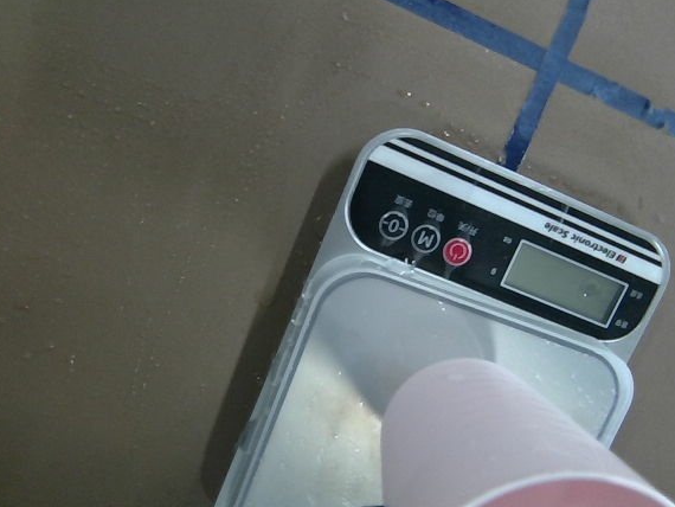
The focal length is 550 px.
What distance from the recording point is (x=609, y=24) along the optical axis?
23.3 cm

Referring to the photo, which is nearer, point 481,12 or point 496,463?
point 496,463

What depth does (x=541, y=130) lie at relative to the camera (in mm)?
240

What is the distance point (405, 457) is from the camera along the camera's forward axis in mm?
159

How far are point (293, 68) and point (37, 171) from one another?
11.2 cm

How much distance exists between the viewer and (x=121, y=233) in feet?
0.772

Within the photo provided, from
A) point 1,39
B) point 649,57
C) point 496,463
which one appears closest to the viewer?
point 496,463

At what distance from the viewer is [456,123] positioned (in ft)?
0.777

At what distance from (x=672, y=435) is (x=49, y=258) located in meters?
0.312

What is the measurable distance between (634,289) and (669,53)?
0.105 m

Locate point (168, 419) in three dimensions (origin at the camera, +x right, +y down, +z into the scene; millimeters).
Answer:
(-77, 76, 255)

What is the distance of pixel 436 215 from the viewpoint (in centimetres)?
22.2

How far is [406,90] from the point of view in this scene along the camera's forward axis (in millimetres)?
232

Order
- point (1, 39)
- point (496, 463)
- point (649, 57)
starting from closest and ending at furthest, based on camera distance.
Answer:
point (496, 463) < point (1, 39) < point (649, 57)

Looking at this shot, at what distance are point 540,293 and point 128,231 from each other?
0.580 feet

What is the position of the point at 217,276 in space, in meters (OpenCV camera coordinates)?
(-0.052, 0.010, 0.243)

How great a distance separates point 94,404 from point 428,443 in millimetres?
165

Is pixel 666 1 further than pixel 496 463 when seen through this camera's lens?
Yes

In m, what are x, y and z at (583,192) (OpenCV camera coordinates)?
(0.112, -0.028, 0.248)

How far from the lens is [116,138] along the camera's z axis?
0.744ft

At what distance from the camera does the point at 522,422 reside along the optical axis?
153 mm

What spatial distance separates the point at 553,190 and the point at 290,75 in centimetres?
11.8

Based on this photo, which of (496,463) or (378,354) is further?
(378,354)
